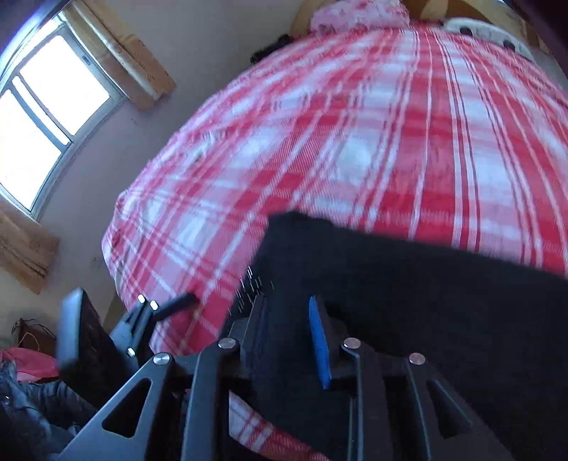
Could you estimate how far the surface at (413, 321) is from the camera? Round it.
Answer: approximately 10 centimeters
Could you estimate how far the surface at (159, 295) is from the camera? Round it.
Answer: approximately 24 centimeters
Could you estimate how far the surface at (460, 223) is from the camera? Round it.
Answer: approximately 14 centimeters
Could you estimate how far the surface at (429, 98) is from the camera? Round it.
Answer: approximately 23 centimeters
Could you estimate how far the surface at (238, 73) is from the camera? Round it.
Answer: approximately 139 centimeters
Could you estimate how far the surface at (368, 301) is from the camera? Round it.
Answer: approximately 12 centimeters
